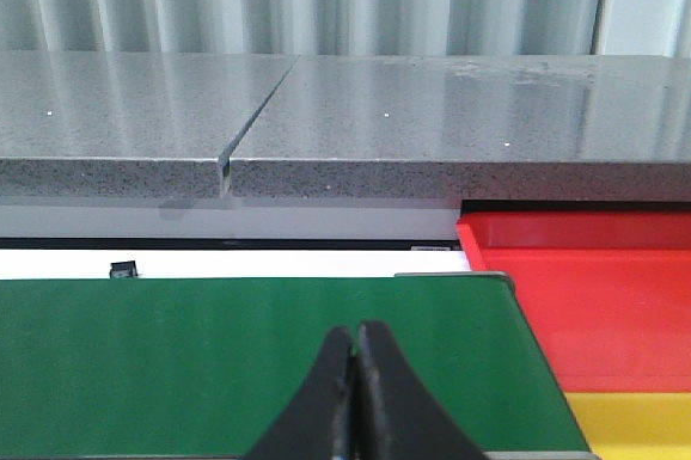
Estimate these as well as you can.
[INFO] the yellow plastic tray seen at (668, 447) camera range: 0.338 metres
[INFO] the red plastic tray seen at (628, 295) camera range: 0.492 metres
[INFO] fingertip-to-red plastic tray seen at (628, 295) lateral offset: Right by 0.223 metres
[INFO] wrist image vertical delta from the gripper's centerline to the yellow plastic tray seen at (668, 447): Down by 0.175 metres
[INFO] gripper lateral delta to the yellow plastic tray seen at (668, 447): Right by 0.176 metres
